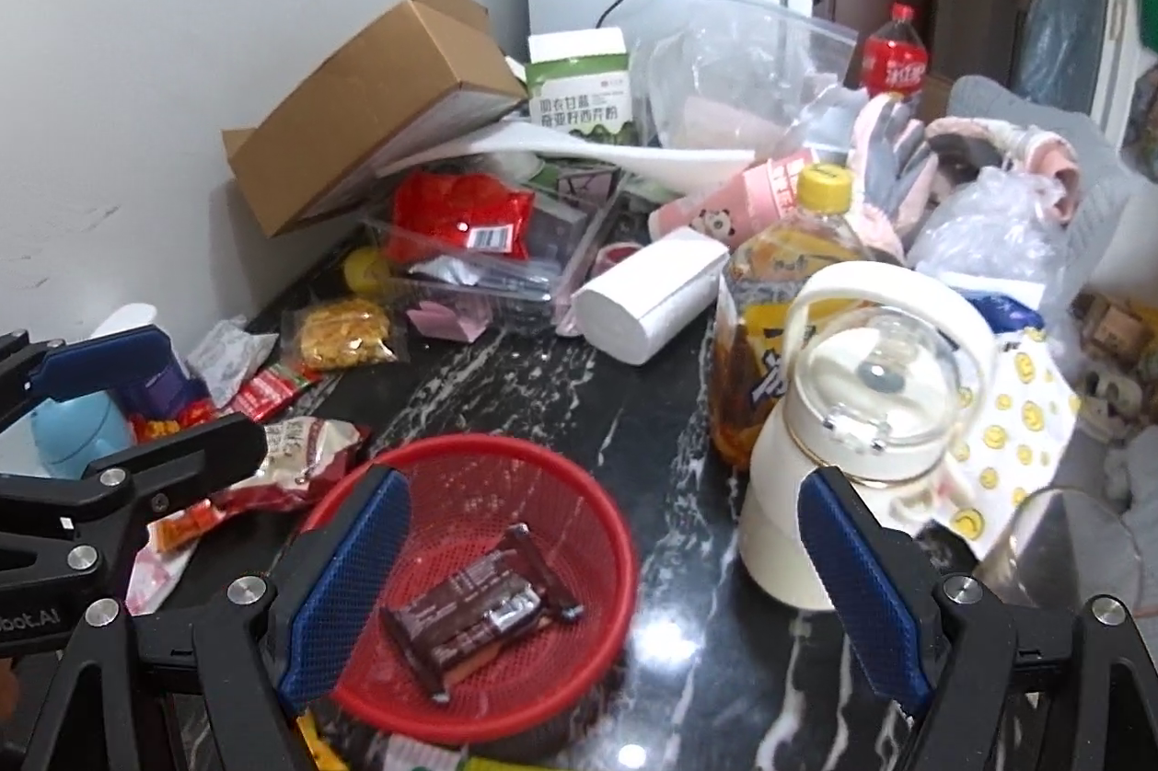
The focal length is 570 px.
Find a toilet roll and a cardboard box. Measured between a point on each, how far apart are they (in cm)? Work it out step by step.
Toilet roll: pixel (640, 304), depth ≈ 43.3 cm
Cardboard box: pixel (424, 75), depth ≈ 39.3 cm
Offset in the image plane ≈ 24.1 cm
Depth offset = 43.3 − 39.3 = 4.0 cm
Total distance = √(offset in the image plane² + depth offset²) = √(24.1² + 4.0²) = 24.4 cm
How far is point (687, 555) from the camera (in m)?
0.315
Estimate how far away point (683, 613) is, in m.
0.284
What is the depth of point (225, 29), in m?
0.425
